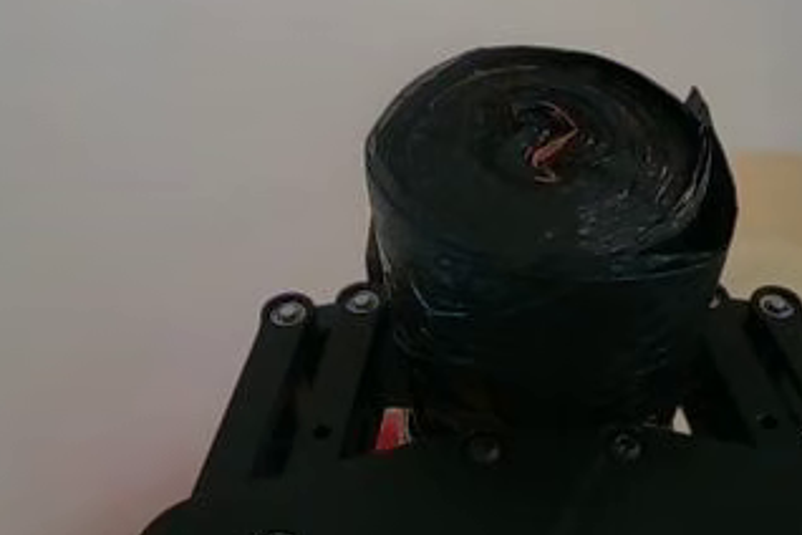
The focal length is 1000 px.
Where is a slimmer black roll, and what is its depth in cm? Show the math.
Pixel: (551, 200)
Opposite edges: (373, 241), (731, 231)
Apparent size = sqrt((731 - 373)^2 + (241 - 231)^2) = 358 px
Physical size: about 5.0 cm
Depth = focal length * physical size / apparent size = 1000 * 5.0 / 358 = 14.0 cm
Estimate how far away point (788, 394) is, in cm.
14.9
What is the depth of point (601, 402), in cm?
14.1
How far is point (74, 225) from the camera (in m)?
0.42
